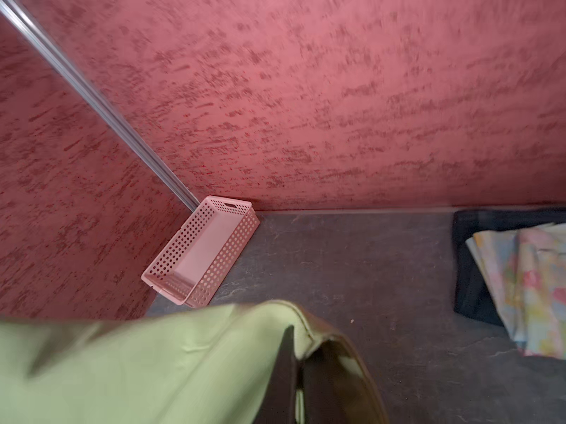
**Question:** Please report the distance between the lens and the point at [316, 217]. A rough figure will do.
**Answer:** Close to 74 cm.

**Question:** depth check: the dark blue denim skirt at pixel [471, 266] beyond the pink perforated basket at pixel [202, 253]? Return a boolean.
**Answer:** False

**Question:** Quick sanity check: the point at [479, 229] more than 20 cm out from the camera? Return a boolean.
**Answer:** True

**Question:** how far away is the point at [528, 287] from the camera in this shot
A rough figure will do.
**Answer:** Around 35 cm.

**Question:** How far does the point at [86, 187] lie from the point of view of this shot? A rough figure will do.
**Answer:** I'd estimate 73 cm.

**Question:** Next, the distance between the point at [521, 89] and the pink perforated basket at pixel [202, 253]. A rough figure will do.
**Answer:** About 89 cm apart.

